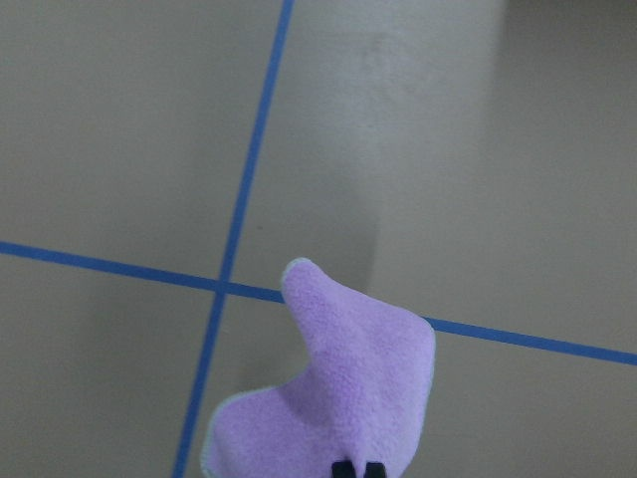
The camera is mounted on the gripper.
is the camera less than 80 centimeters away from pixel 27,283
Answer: Yes
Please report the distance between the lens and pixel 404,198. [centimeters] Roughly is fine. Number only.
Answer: 42
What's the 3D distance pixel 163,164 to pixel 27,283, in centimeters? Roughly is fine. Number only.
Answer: 15
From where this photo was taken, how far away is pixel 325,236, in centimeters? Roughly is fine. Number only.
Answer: 41
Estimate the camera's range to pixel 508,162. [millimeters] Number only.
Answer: 433
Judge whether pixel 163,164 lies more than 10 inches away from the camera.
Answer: Yes
